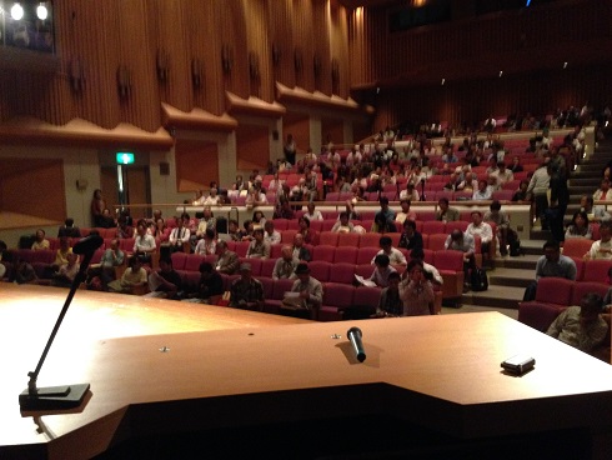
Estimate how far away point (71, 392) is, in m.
1.249
